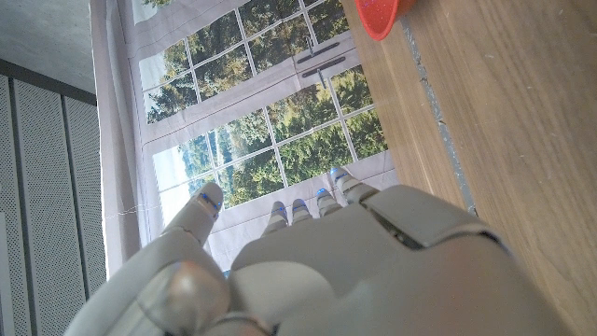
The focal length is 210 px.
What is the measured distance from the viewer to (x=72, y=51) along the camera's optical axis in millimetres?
1125

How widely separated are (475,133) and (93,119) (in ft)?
6.212

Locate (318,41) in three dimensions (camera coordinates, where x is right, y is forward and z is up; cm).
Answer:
(7.1, 60.0, 34.7)

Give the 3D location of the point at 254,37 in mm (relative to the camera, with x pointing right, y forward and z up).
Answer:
(-124, 650, 386)

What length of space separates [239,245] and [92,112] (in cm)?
150.2

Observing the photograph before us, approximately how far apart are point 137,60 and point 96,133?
3.082ft

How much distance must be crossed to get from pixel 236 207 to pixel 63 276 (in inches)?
43.95

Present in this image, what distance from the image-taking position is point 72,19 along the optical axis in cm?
99.4

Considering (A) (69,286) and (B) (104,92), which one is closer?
(B) (104,92)

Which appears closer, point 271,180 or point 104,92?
point 271,180

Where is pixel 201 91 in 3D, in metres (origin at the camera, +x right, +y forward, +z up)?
(-0.299, 0.672, 0.239)

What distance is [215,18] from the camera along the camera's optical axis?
0.691 metres

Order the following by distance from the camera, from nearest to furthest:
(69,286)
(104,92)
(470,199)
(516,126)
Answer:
(516,126) < (470,199) < (104,92) < (69,286)

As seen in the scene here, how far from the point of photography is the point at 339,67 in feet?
1.905

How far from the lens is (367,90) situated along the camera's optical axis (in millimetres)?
560

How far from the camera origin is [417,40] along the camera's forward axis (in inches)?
10.95

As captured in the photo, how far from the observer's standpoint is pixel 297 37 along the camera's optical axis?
616 mm

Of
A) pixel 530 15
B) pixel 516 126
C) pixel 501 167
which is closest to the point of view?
pixel 530 15

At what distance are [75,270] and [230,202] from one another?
3.646ft

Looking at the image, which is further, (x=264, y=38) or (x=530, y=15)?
(x=264, y=38)

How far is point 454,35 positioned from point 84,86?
1894 mm

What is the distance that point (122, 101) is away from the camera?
728 millimetres

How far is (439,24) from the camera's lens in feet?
0.744
